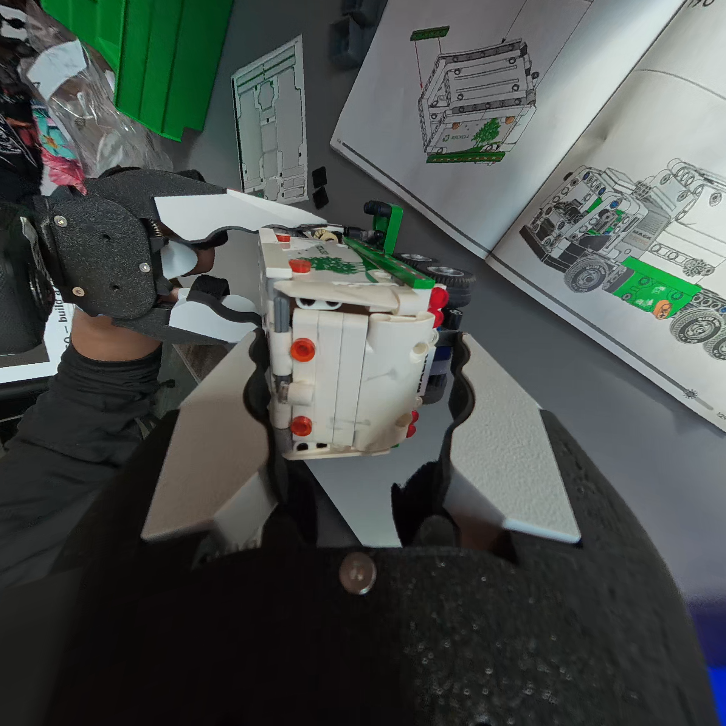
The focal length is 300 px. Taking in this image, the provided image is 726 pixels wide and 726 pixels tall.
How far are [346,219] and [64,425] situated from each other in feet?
1.20

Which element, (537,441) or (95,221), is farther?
(95,221)

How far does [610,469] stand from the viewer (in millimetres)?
229

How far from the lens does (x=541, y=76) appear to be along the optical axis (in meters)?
0.19

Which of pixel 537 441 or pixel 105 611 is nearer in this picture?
pixel 105 611

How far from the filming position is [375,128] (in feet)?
0.88

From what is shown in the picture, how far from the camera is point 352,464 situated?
1.273 ft

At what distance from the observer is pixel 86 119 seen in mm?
391

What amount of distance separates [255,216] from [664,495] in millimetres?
338

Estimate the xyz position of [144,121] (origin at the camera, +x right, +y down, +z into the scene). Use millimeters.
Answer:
(-256, -282, 356)

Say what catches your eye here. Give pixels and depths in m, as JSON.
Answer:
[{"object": "black sleeve", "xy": [90, 393], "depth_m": 0.332}, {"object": "pale sticker sheet", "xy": [271, 125], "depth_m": 0.340}, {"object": "green box", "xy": [165, 59], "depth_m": 0.327}]

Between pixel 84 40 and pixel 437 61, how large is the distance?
0.51 meters

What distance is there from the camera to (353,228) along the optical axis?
19.6 cm

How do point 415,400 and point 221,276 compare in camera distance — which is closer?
point 415,400

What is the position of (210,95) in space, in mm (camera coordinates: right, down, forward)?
(-193, -337, 384)

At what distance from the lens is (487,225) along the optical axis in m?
0.23

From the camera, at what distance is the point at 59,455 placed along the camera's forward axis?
342mm

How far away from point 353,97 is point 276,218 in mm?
166
